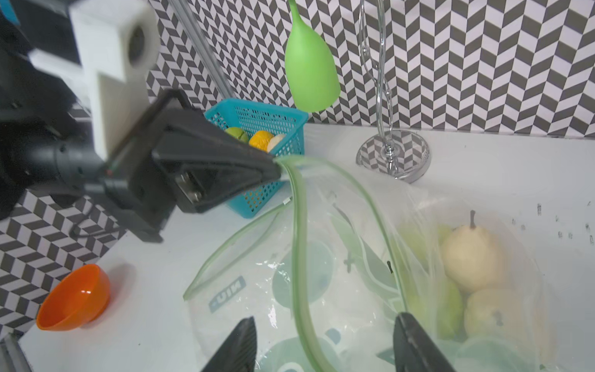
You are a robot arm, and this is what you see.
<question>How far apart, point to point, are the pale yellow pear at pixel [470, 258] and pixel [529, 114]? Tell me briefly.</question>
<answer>approx 312 millimeters</answer>
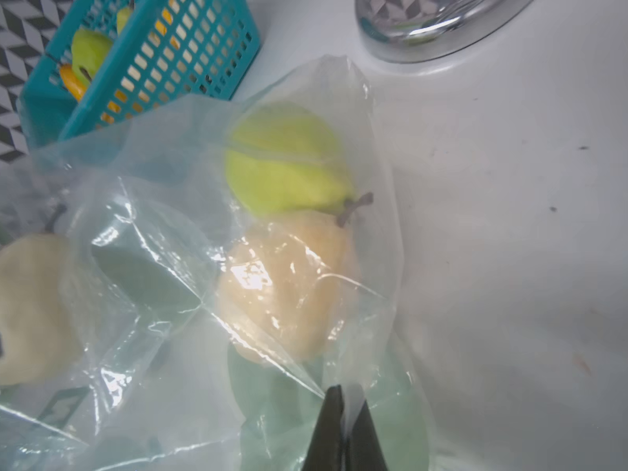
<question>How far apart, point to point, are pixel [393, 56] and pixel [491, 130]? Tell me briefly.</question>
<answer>approx 94 millimeters</answer>
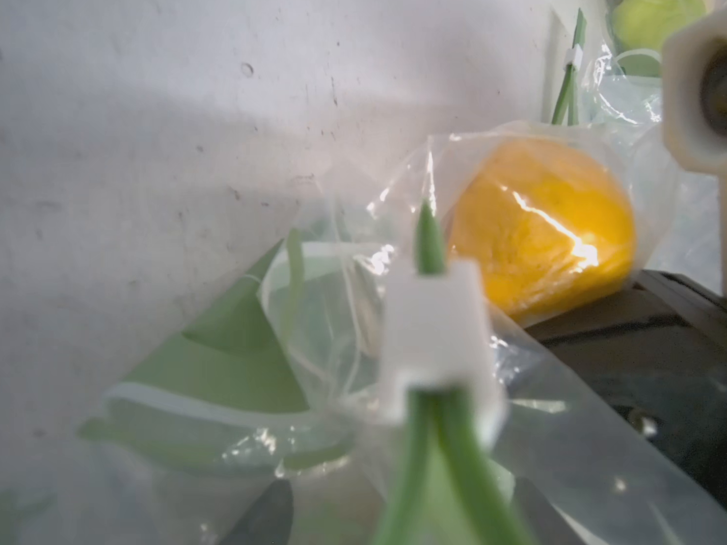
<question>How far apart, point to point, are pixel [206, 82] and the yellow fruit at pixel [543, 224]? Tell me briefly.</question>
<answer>approx 104 millimeters</answer>
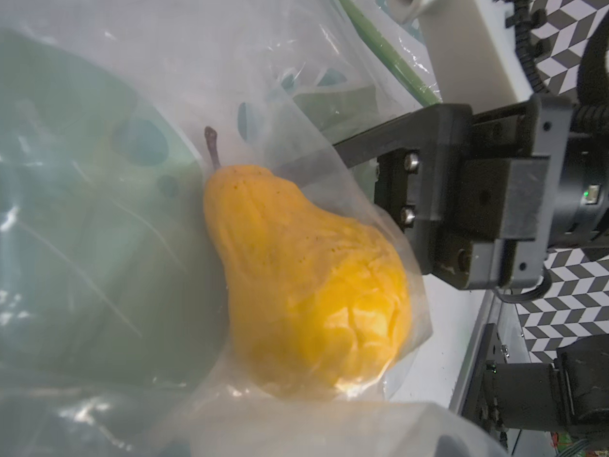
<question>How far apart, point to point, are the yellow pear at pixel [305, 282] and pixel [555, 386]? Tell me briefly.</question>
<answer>approx 321 millimeters</answer>
